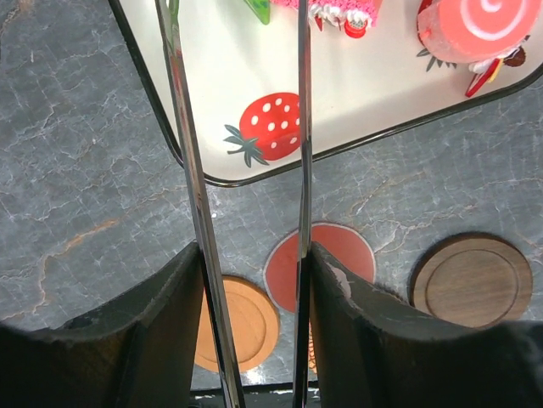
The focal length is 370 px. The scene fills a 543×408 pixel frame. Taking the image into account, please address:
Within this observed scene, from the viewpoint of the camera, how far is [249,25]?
0.245 meters

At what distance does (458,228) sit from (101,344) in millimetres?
282

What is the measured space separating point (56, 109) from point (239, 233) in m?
0.166

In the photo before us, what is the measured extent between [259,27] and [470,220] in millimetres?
206

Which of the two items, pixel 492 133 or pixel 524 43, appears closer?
pixel 524 43

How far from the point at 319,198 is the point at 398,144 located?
68 millimetres

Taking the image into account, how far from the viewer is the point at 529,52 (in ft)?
0.764

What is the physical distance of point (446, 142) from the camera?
264 mm

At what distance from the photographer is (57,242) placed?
29.5 cm

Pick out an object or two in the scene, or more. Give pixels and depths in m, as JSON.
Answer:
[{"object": "white strawberry-print tray", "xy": [402, 93], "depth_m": 0.252}, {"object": "pink swirl roll", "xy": [478, 22], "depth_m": 0.209}]

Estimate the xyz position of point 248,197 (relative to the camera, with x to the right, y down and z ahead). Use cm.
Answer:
(-1.8, -0.5, 28.0)

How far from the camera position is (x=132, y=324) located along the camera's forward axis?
7.0 cm

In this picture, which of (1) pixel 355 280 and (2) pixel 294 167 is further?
(2) pixel 294 167

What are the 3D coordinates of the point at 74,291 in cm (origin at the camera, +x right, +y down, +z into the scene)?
(-16.9, 7.5, 30.7)

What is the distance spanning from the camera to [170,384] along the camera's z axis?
8.7cm

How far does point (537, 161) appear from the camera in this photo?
0.265 meters

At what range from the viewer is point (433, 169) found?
10.59 inches

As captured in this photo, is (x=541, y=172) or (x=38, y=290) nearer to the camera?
(x=541, y=172)
